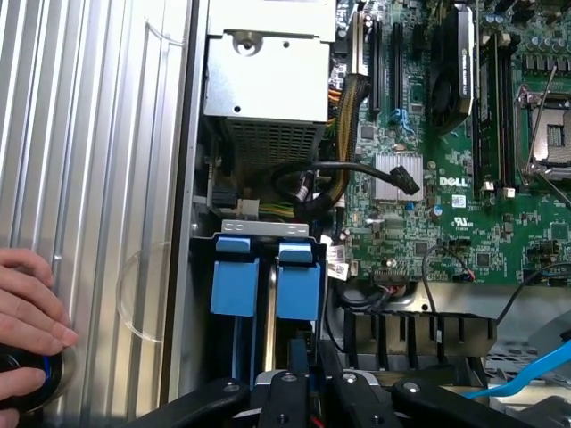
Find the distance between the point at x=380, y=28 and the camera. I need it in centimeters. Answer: Maybe 33.2 cm.
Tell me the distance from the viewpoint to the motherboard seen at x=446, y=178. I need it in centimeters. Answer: I'd estimate 32.7 cm.
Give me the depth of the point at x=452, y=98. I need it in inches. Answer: Around 10.8 in.
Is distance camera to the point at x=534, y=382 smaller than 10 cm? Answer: Nope.
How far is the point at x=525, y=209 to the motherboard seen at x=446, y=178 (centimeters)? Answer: Looks like 8.1 cm.
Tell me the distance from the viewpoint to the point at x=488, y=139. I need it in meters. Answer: 0.311 m from the camera.
